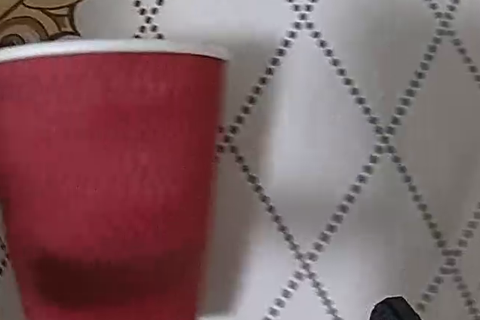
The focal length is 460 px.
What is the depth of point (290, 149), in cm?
18.2
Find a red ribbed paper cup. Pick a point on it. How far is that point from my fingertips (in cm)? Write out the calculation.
Where the fingertips would meet: at (180, 288), depth ≈ 12.9 cm
Red ribbed paper cup: at (101, 133), depth ≈ 11.3 cm
Ahead = object depth − fingertip depth = 11.3 − 12.9 = -1.6 cm
Right of the fingertips ≈ -2.0 cm
Down from the fingertips ≈ -4.3 cm
Distance = √(ahead² + right² + down²) = √((-1.6)² + (-2.0)² + (-4.3)²) = 5.0 cm
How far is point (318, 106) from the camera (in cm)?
18.1
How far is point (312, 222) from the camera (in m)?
0.18
